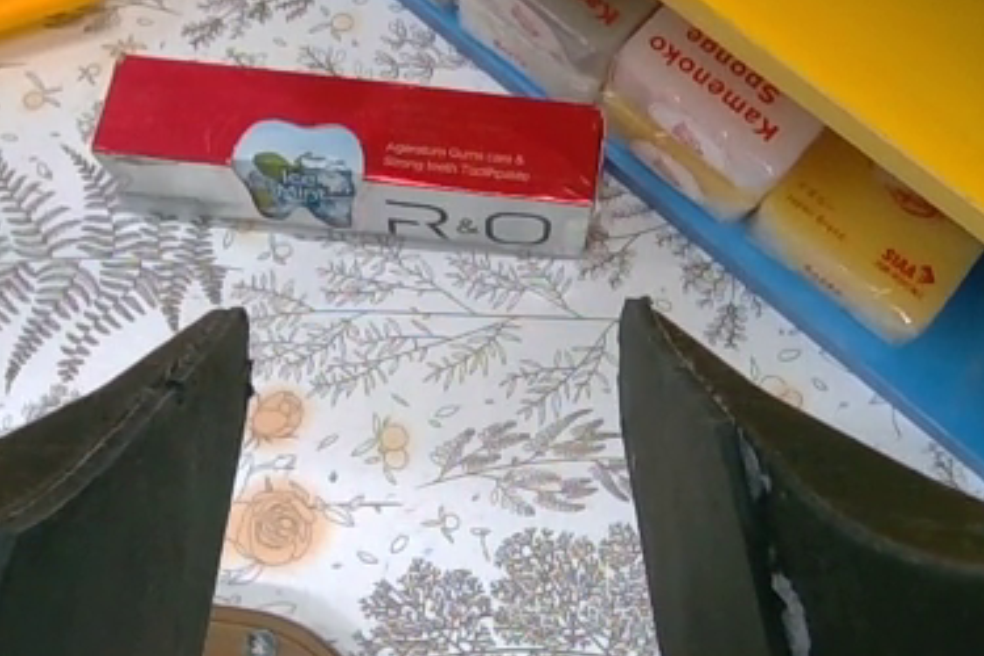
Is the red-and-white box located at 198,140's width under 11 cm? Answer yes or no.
yes
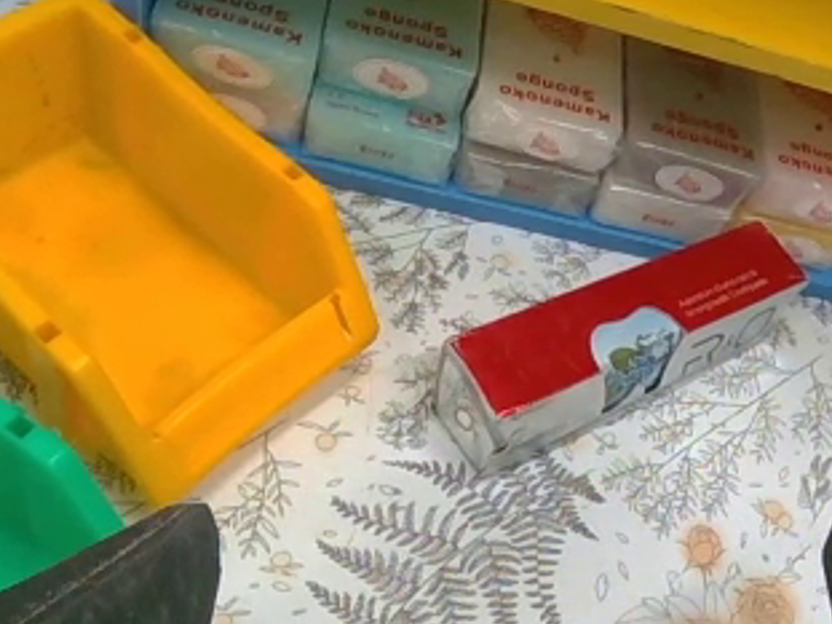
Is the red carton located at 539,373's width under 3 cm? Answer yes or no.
no
